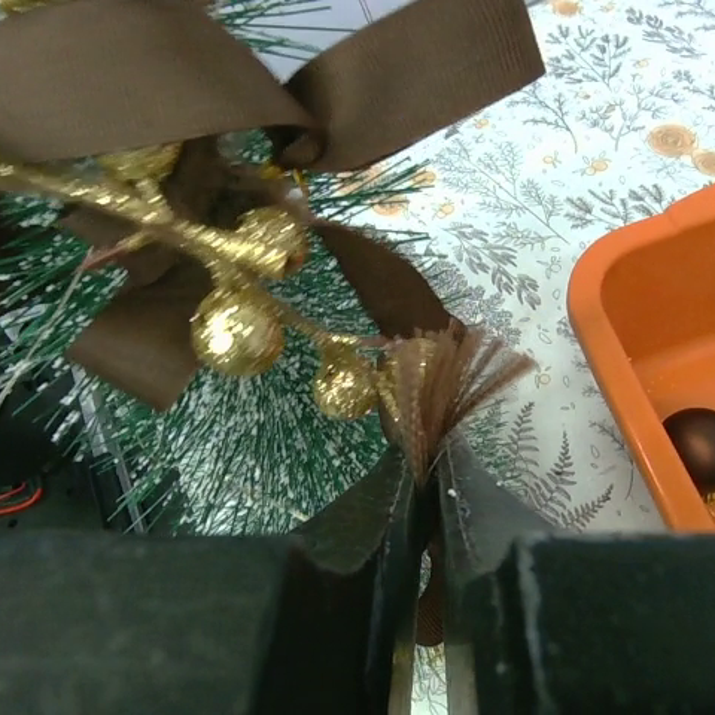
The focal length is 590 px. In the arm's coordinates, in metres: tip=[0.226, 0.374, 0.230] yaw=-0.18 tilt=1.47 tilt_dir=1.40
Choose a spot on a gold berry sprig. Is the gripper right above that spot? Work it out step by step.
Gold berry sprig: pixel (237, 331)
Spot straight below the gripper: (488, 608)
Gap right in the picture ≈ -0.031 m
Gap up in the picture ≈ 0.005 m
Picture right, in the arm's axes = (cos(yaw), sin(yaw)) = (cos(-0.18), sin(-0.18)) = (0.984, -0.179)
Picture up, in the arm's axes = (-sin(yaw), cos(yaw)) = (0.179, 0.984)
Move = gap right × picture right + gap up × picture up = -0.031 × (0.984, -0.179) + 0.005 × (0.179, 0.984) = (-0.030, 0.010) m
Target = tip + move = (0.226, 0.374) + (-0.030, 0.010) = (0.196, 0.384) m
Distance to move = √((-0.030)² + 0.010²) = 0.032 m
Lined up (within 0.02 m)? 0.032 ≥ 0.02, so no
